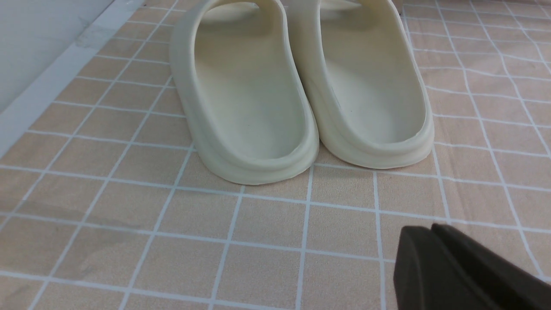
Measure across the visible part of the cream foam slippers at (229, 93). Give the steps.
Real span ~ 9.5 cm
Opposite edges: (183, 106), (297, 75)
Apparent span = sqrt((297 - 183)**2 + (106 - 75)**2) = 118 px
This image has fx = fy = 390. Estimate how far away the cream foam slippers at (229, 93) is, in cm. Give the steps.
Depth = focal length * real span / apparent span = 390 * 9.5 / 118 = 31.4 cm
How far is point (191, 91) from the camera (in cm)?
30.1
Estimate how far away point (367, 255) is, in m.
0.244
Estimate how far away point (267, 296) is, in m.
0.224
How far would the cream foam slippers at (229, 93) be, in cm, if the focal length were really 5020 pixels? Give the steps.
Depth = focal length * real span / apparent span = 5020 * 9.5 / 118 = 404.2 cm
